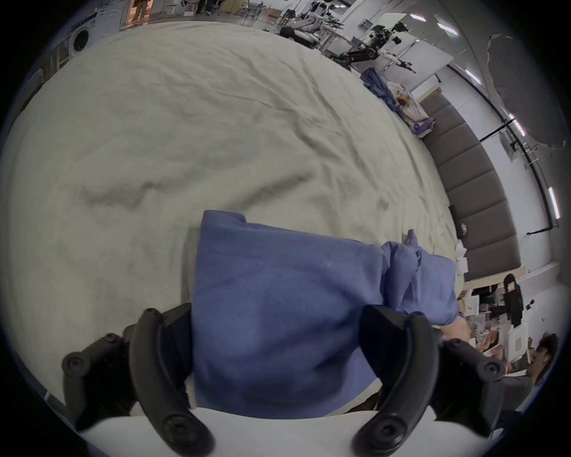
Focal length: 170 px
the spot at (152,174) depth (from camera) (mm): 105
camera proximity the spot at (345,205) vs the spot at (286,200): spot at (286,200)
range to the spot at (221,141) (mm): 141
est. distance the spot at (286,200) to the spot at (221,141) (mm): 85
